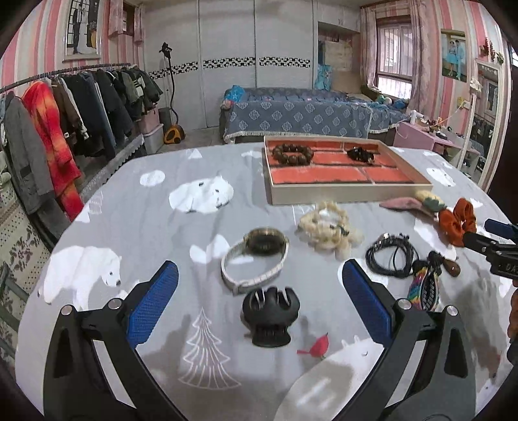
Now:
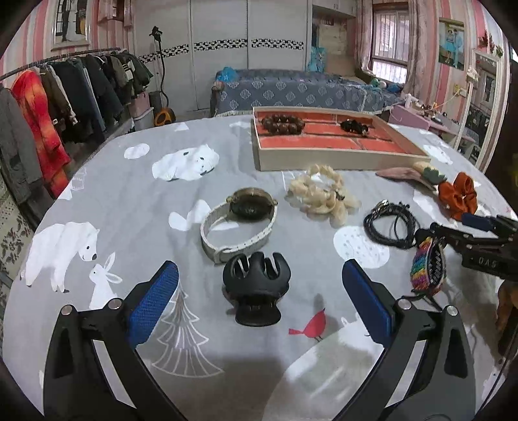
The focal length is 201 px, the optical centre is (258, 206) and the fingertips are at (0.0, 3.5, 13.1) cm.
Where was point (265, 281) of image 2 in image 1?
[278, 310]
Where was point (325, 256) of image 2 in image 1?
[329, 287]
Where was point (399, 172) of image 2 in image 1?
[401, 203]
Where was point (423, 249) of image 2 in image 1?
[418, 278]
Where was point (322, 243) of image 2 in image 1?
[327, 275]
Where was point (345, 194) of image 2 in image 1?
[350, 229]
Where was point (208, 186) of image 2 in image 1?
[225, 220]
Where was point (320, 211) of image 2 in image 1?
[327, 246]
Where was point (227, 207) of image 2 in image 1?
[243, 244]
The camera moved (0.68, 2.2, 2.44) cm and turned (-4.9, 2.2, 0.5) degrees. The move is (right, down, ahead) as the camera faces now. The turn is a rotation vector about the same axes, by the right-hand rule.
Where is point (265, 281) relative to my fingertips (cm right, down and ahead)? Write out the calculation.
Same point in image 1: (278, 310)
Lens distortion: too large to triangulate
Depth by eye ≈ 12.2 cm
Right of the camera ≈ 0.4 cm
Down from the camera ≈ 4.8 cm
Offset = (right, down, depth) - fingertips = (0.4, 4.8, 12.2) - (0.0, 3.5, 13.1) = (0.4, 1.3, -0.9) cm
Between the fingers? maybe
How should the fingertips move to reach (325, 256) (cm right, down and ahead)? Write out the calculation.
Same point in image 1: (329, 287)
Lens distortion: too large to triangulate
Depth by eye ≈ 17.3 cm
Right of the camera ≈ 6.1 cm
Down from the camera ≈ 4.6 cm
Offset = (right, down, depth) - fingertips = (6.1, 4.6, 17.3) - (0.0, 3.5, 13.1) = (6.1, 1.1, 4.2) cm
Between the fingers? no
